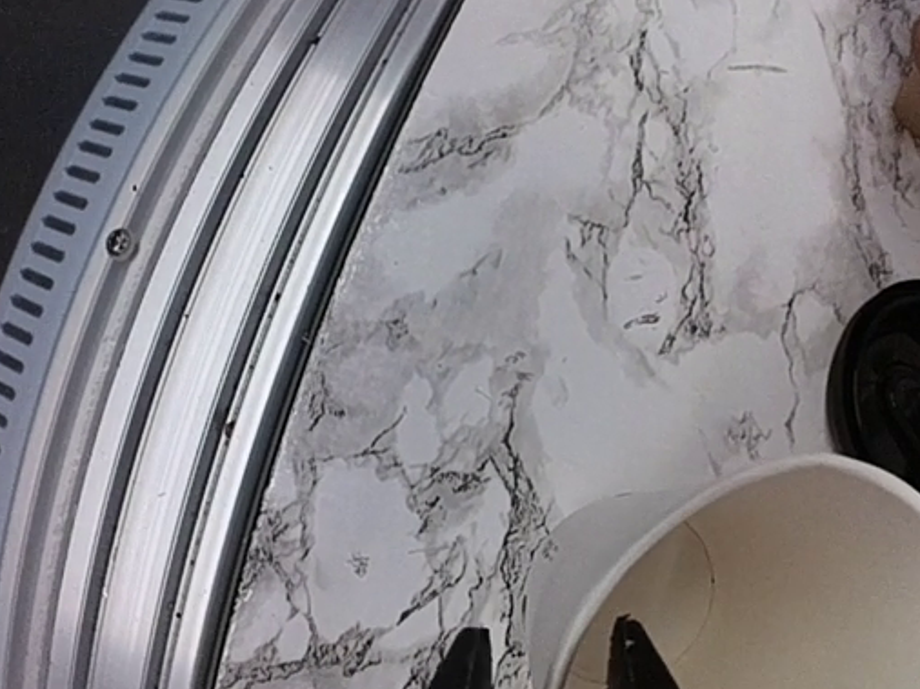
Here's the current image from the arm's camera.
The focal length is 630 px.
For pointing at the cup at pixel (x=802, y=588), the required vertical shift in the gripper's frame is down.
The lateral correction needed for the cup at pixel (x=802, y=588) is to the right.
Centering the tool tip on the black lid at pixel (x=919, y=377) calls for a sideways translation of 145 millimetres right.
